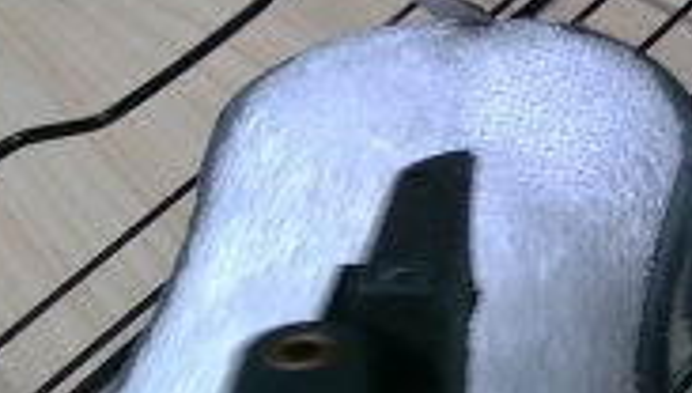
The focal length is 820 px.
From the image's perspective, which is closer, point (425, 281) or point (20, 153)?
point (425, 281)

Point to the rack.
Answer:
(77, 130)

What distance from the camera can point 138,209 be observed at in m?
0.235

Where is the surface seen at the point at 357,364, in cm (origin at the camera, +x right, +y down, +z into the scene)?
(0.1, 1.3, 6.8)

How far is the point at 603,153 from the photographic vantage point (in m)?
0.130

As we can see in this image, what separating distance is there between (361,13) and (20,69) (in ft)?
0.359

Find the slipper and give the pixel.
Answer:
(459, 119)

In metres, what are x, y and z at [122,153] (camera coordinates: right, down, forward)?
(-0.061, -0.013, 0.248)

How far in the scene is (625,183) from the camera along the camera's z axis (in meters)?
0.127

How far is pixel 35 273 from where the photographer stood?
0.765 feet

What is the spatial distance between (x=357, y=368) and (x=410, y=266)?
14 mm

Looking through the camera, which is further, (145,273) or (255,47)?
(255,47)

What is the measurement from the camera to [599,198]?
0.407ft

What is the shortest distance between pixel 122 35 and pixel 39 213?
65 millimetres

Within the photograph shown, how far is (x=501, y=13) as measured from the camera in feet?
0.774

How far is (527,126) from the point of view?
0.138 meters

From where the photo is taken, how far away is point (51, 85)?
0.893ft
